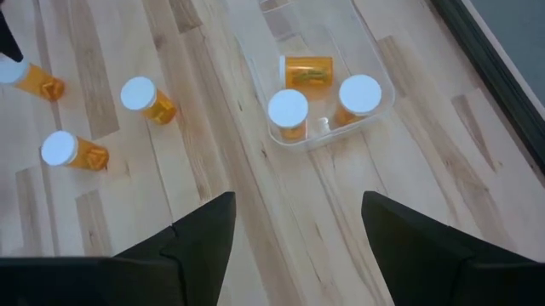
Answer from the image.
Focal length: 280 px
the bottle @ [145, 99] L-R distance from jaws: 170 mm left
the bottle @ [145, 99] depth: 340 mm
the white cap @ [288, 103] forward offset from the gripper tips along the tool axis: 214 mm
